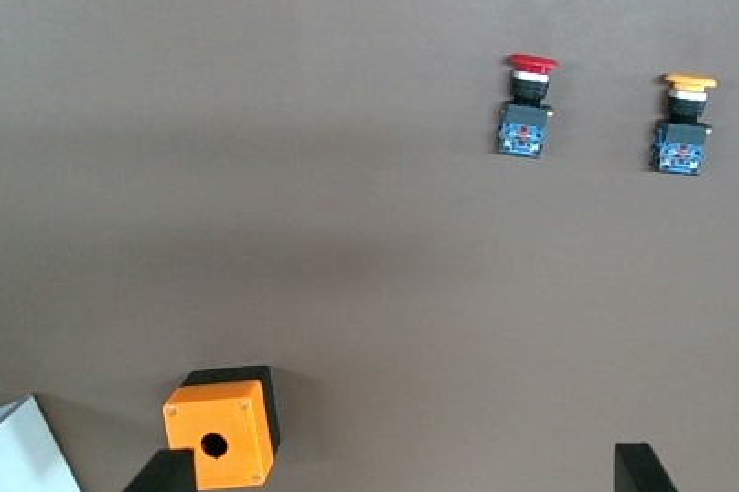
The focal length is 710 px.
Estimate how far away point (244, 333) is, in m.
0.61
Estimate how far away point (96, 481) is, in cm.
63.6
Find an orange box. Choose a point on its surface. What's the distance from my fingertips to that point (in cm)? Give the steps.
Where the fingertips would meet: pixel (405, 458), depth ~ 16.4 cm
Orange box: pixel (222, 416), depth ~ 56.0 cm
Forward = object depth - fingertip depth = 56.0 - 16.4 = 39.6 cm
Right of the fingertips ~ -17.2 cm
Down from the fingertips ~ 11.1 cm
Distance = sqrt(forward**2 + right**2 + down**2) = sqrt(39.6**2 + (-17.2)**2 + 11.1**2) = 44.6 cm
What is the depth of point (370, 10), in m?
0.56
